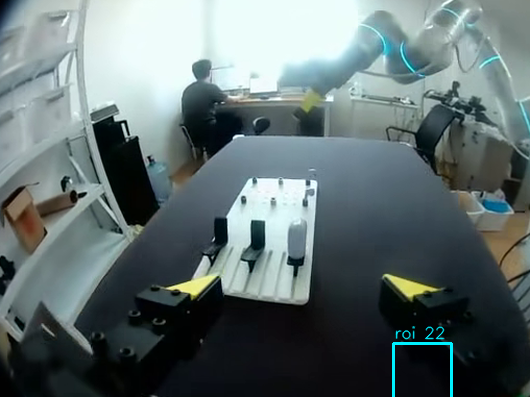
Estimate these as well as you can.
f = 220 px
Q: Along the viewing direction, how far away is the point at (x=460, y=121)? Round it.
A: 1.28 m
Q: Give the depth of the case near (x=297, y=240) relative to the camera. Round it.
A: 0.26 m
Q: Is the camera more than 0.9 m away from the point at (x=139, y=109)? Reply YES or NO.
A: YES
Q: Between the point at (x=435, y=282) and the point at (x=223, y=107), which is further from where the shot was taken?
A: The point at (x=223, y=107)
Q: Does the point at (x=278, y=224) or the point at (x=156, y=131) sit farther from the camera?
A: The point at (x=156, y=131)
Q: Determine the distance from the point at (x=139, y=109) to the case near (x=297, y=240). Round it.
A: 2.27 m
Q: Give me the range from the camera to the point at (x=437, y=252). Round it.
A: 0.26 m
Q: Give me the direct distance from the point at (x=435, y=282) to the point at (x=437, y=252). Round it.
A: 0.07 m
